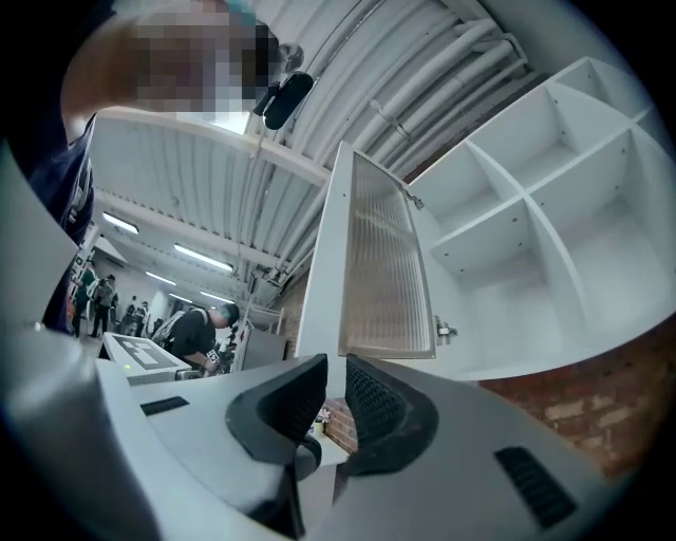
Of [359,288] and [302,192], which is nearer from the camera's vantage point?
[359,288]

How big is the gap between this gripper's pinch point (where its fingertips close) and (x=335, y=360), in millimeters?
76

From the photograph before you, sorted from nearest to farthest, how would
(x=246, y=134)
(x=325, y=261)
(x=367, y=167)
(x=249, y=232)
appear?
(x=325, y=261)
(x=367, y=167)
(x=246, y=134)
(x=249, y=232)

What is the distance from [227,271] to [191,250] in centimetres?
77.5

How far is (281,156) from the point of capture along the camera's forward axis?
1170 millimetres

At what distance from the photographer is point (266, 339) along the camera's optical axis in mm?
1867

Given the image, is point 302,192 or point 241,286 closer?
point 302,192

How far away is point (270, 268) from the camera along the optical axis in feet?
10.43

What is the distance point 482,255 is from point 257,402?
0.56 meters

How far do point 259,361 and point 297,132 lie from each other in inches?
98.94

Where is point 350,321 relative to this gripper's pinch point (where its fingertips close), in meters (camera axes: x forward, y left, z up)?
(0.094, -0.023, -0.013)

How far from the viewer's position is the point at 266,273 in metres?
3.27

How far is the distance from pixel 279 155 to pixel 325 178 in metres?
0.46

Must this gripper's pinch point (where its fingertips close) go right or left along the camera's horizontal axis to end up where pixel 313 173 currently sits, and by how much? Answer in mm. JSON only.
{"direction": "left", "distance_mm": 219}

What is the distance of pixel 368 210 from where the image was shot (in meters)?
0.32

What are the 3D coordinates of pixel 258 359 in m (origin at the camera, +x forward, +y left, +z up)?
(1.699, 0.985, -1.103)

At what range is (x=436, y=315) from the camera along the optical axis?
308mm

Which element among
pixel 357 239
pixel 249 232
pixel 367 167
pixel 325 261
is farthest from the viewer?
pixel 249 232

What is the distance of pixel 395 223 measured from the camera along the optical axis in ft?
1.19

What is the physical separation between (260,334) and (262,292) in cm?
198.1

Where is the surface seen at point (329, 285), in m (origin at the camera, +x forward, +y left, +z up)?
(0.203, 0.012, -0.020)

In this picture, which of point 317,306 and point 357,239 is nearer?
point 317,306

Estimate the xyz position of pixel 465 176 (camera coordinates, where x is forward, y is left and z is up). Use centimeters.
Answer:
(44.7, -47.1, 34.7)

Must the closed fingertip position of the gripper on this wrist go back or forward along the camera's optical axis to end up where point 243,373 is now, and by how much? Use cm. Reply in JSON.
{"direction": "back", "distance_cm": 3.9}

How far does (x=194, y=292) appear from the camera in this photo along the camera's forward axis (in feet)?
12.84

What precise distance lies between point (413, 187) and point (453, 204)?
19.6 centimetres

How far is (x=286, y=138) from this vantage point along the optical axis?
3.965 feet
